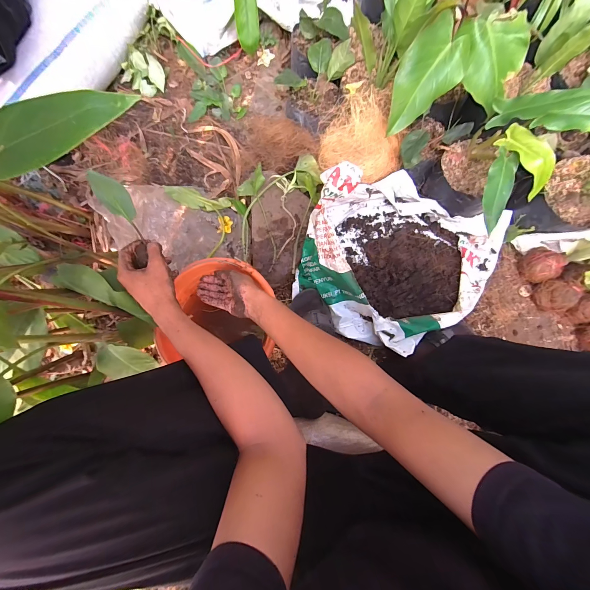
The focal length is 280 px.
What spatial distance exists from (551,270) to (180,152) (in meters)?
0.939

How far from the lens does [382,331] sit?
1.961ft

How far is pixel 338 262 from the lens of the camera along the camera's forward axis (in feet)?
1.777

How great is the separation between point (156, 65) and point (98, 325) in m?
0.733

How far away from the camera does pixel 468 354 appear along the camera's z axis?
0.446 m

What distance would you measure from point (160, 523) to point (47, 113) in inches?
14.90

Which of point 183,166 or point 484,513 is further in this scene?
point 183,166

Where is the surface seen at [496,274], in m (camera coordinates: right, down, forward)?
(0.486, -0.050, 0.674)

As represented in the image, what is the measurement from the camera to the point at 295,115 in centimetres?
66.5

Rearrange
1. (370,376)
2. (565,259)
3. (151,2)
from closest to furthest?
(370,376), (565,259), (151,2)

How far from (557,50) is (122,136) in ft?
3.231

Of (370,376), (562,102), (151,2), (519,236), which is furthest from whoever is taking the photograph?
(151,2)

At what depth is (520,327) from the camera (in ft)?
2.152

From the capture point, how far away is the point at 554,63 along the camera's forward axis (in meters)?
0.548

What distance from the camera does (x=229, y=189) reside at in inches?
29.90

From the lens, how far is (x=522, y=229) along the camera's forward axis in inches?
24.91

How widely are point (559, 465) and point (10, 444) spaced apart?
0.488 meters

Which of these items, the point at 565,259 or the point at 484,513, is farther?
the point at 565,259

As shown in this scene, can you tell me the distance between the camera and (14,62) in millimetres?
660

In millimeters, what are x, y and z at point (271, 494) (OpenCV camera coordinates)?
(-24, 202, 283)

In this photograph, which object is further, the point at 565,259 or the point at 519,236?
the point at 519,236

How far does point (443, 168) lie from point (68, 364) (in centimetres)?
78.9

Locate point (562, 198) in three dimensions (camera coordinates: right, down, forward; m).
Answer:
(0.567, -0.204, 0.593)
